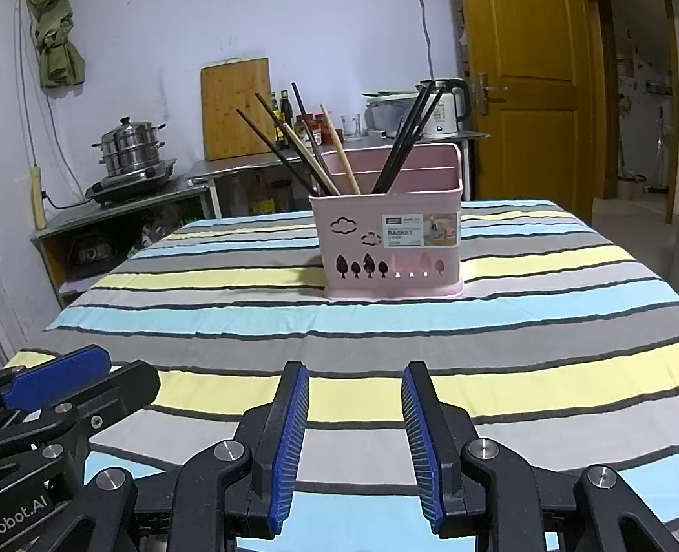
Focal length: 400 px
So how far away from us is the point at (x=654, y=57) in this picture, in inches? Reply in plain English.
The camera sees the point at (x=654, y=57) at a depth of 95.9 in.
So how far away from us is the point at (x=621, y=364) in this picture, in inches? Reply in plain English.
The camera sees the point at (x=621, y=364) at a depth of 9.5 in.
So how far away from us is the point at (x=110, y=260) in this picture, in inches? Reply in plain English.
The camera sees the point at (x=110, y=260) at a depth of 55.0 in.
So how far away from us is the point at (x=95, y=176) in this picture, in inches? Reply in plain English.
The camera sees the point at (x=95, y=176) at a depth of 61.8 in.
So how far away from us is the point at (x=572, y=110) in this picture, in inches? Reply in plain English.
The camera sees the point at (x=572, y=110) at a depth of 65.2 in.
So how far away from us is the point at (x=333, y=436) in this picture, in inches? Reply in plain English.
The camera sees the point at (x=333, y=436) at a depth of 9.5 in.
